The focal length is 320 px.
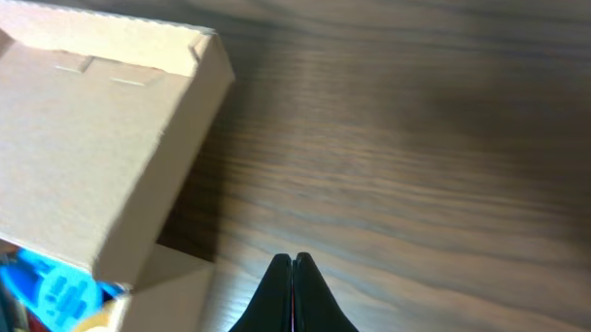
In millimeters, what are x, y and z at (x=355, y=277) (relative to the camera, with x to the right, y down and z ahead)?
(43, 81, 229)

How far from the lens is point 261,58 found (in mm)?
268

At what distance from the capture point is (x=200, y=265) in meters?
0.24

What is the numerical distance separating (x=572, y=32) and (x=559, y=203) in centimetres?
12.2

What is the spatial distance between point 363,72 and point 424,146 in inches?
2.93

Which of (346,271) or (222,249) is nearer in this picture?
(346,271)

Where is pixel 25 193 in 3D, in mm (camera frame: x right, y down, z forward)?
(-158, 16, 181)

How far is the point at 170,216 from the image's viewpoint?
0.866ft

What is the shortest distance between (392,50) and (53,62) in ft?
0.83

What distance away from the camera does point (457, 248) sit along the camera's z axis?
0.22m

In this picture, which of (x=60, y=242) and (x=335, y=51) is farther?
(x=335, y=51)

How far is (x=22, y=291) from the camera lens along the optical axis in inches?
9.33

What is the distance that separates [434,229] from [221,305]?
170 mm

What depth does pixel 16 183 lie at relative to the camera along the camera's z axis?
0.18 metres

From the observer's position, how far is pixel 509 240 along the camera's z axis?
213 millimetres

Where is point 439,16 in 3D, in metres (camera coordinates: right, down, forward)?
(0.112, -0.116, 0.243)

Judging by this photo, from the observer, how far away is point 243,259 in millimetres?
247

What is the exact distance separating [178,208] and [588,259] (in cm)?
29.3

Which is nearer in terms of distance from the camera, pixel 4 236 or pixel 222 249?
pixel 4 236

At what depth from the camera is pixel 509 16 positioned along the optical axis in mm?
233

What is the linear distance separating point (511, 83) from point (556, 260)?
0.12 metres
